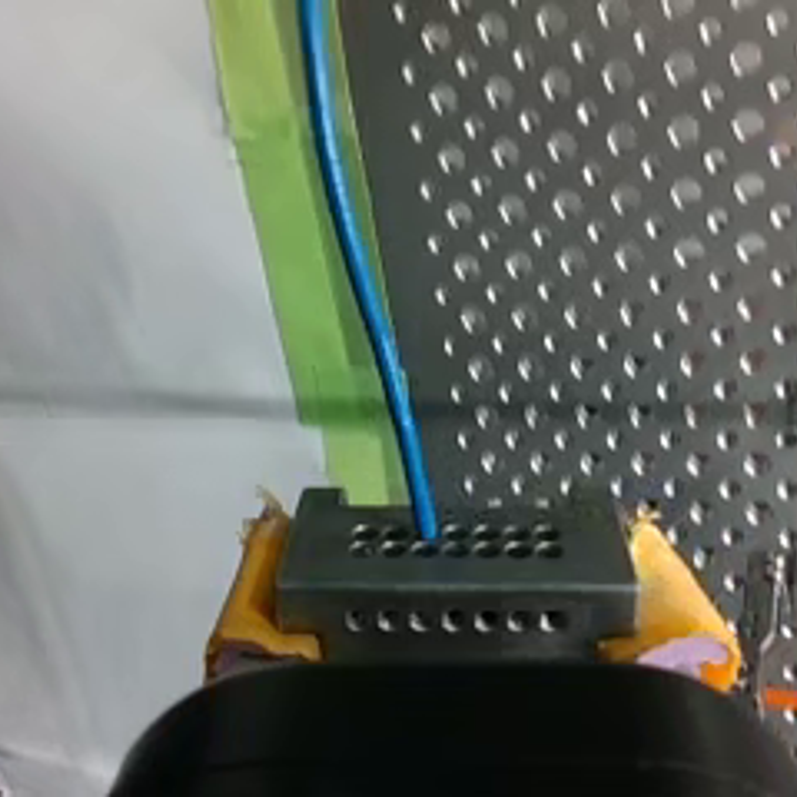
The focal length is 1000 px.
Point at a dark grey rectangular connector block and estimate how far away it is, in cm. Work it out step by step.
Position in the image: (516, 589)
Edge pixels: (280, 574), (632, 574)
Size in pixels = 632 - 280 = 352 px
True size ≈ 3.9 cm
Distance from the camera = focal length · true size / size in pixels = 1000 · 3.9 / 352 = 11.1 cm
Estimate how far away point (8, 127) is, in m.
0.410
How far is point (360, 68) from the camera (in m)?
0.351
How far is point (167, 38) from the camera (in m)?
0.371
